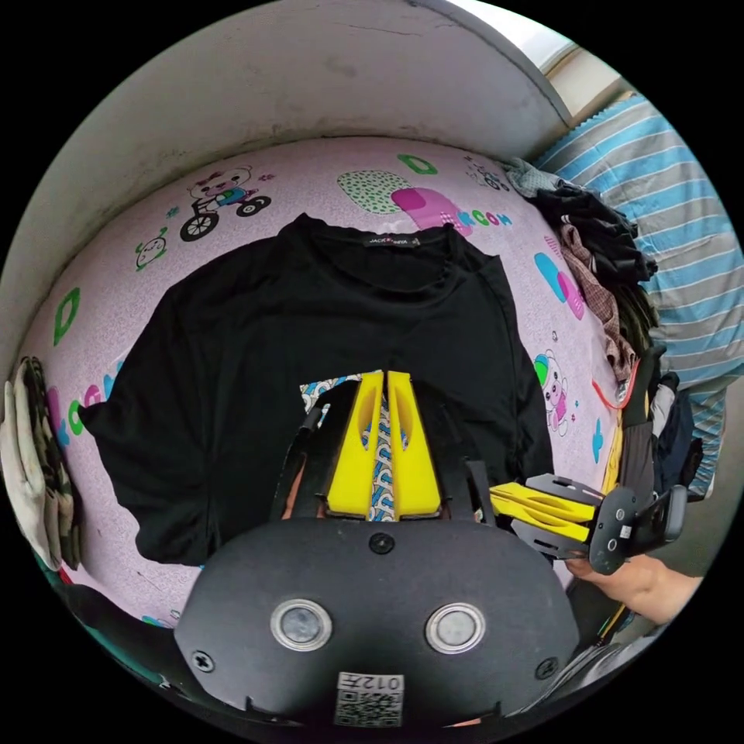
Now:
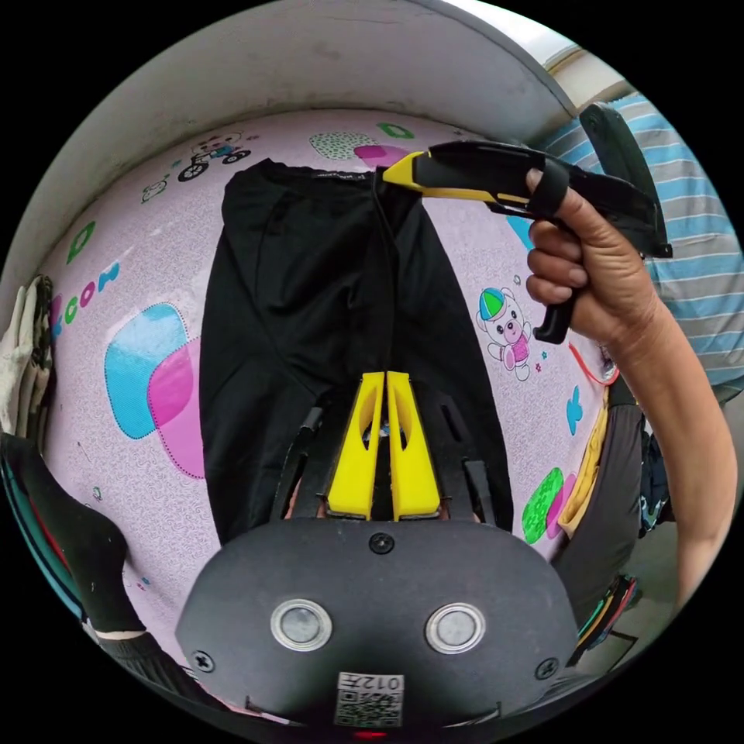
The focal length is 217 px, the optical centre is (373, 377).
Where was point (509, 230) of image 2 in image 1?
[541, 278]
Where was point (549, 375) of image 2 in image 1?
[581, 421]
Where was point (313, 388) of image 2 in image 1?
hidden
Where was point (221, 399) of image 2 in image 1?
hidden
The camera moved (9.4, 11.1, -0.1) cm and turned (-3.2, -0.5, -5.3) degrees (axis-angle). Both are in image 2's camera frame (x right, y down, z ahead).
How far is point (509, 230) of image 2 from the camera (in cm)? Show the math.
In image 1: (541, 278)
Lens distortion: too large to triangulate
Depth by eye ≈ 34.0 cm
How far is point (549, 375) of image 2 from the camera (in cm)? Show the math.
In image 1: (581, 421)
Lens distortion: too large to triangulate
Depth by eye ≈ 31.4 cm
